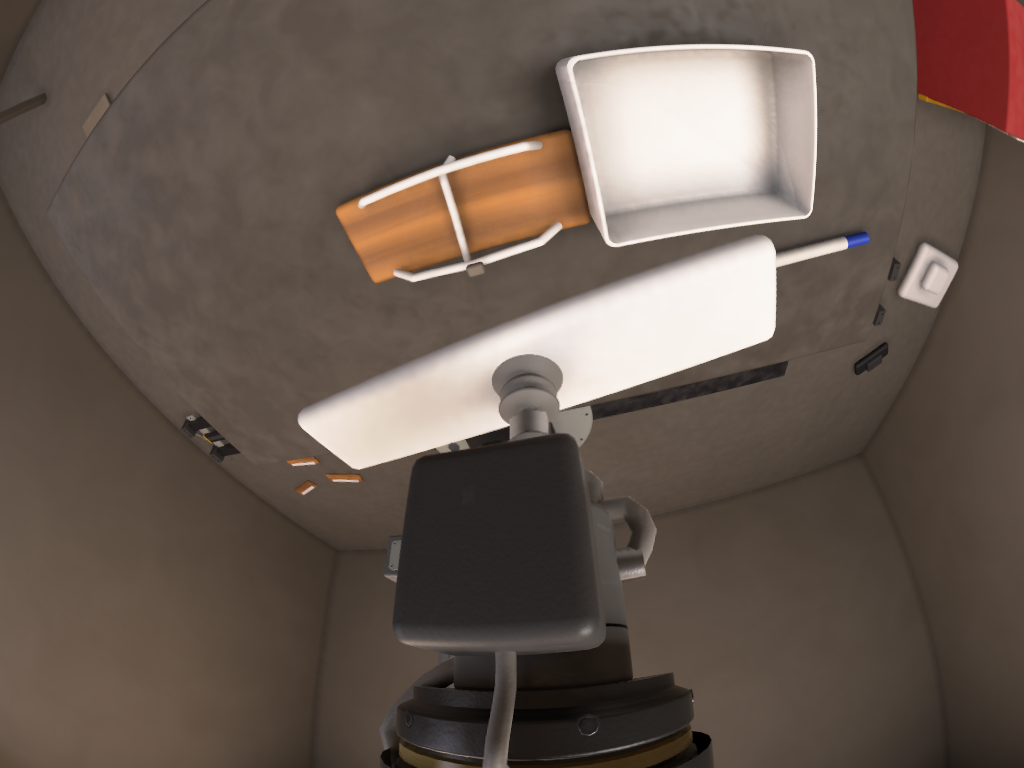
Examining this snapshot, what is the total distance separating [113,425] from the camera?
1.029 metres

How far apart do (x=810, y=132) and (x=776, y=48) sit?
78mm

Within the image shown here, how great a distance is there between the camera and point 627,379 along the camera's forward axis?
5.34 inches

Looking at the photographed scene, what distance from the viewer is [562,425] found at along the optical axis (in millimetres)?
975

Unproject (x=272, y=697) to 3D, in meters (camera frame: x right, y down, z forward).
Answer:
(-1.324, 1.734, 1.346)

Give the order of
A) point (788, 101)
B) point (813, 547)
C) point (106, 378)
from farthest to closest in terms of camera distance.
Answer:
point (813, 547) > point (106, 378) > point (788, 101)

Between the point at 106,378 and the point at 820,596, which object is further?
the point at 820,596

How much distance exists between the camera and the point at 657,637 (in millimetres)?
1541

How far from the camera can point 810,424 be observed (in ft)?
4.785

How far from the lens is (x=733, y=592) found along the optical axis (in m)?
1.558

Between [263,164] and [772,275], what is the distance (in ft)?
1.295

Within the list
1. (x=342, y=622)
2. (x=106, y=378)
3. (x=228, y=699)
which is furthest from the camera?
(x=342, y=622)

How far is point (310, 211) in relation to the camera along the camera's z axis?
1.017 feet

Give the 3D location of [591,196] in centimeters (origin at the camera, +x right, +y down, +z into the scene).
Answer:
(6.3, -14.9, 27.9)

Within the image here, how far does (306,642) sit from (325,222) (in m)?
2.530

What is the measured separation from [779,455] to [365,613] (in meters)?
2.558

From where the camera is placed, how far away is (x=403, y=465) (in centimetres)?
155.8

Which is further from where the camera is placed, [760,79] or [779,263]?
[779,263]

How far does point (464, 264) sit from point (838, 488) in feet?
8.196

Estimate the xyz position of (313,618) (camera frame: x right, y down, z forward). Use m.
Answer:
(-1.264, 1.493, 1.928)

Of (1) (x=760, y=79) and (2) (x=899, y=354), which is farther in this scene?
(2) (x=899, y=354)

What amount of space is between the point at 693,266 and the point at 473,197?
0.819ft

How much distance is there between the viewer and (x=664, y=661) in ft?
4.736
